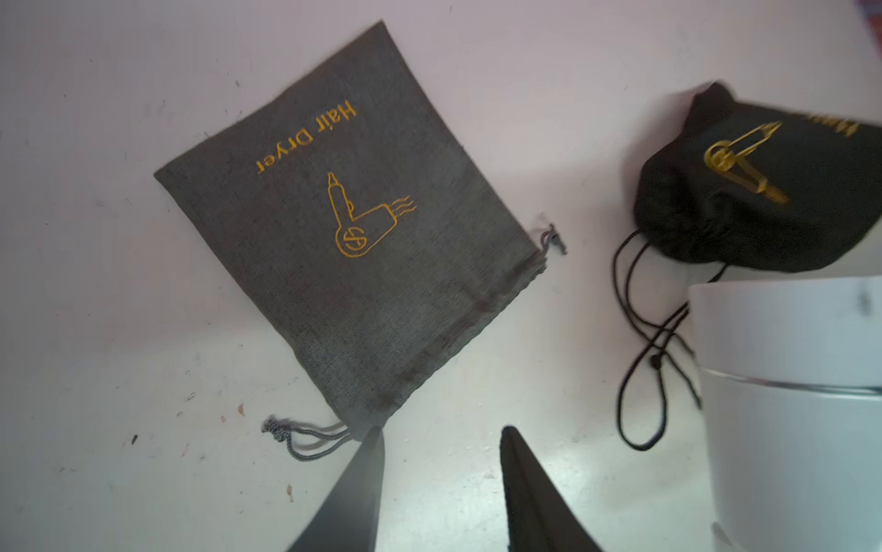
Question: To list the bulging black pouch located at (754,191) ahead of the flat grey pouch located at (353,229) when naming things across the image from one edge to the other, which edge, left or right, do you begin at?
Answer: right

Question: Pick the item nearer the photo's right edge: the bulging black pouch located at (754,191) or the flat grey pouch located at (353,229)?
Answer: the bulging black pouch

